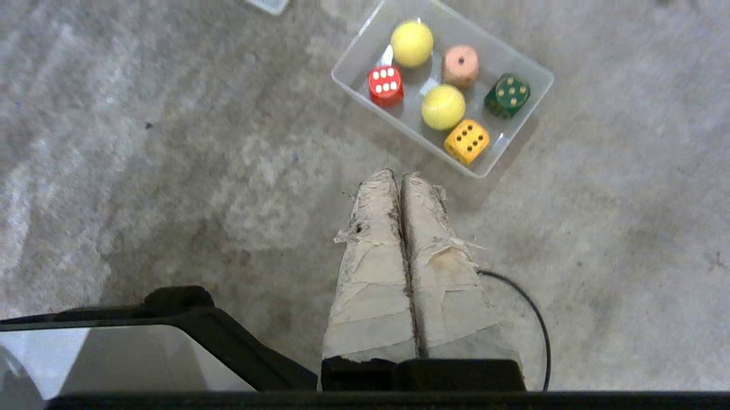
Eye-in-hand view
Query: Compute the depth of the yellow die at [467, 140] in camera coordinates.
[a] 30.5 centimetres
[b] 18.0 centimetres
[c] 10.7 centimetres
[d] 51.4 centimetres
Result: [d]
Query: Between the red die at [385, 85] and the grey carpet at [171, 143], which is further from where the shot was taken?
[a] the grey carpet
[b] the red die
Result: [a]
Query: Between the tan die at [459, 66] and the spot at [124, 374], which is further from where the shot was taken?
[a] the spot at [124, 374]
[b] the tan die at [459, 66]
Result: [b]
Query: How far back from the lens is the dark green die at [507, 95]?
[a] 85.3 centimetres
[b] 51.5 centimetres
Result: [b]
Query: Distance of the spot at [685, 208] from the lens?
[a] 53.4 centimetres
[b] 30.9 centimetres
Result: [a]
Query: how far apart the red die at [385, 85] and the grey carpet at [171, 143]
[a] 25.0 centimetres
[b] 36.7 centimetres
[c] 17.0 centimetres
Result: [b]
Query: In this picture, how far from the camera is the spot at [660, 143]?
[a] 90.0 centimetres
[b] 54.2 centimetres
Result: [b]
